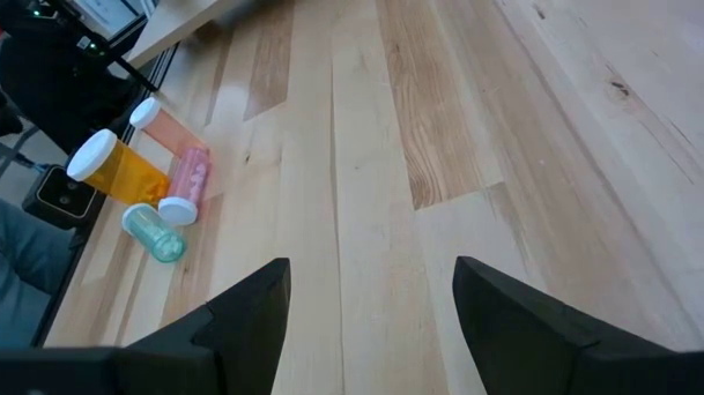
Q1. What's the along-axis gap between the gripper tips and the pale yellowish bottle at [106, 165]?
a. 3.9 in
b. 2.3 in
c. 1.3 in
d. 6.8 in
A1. d.

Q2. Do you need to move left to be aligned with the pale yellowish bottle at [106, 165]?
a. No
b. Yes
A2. b.

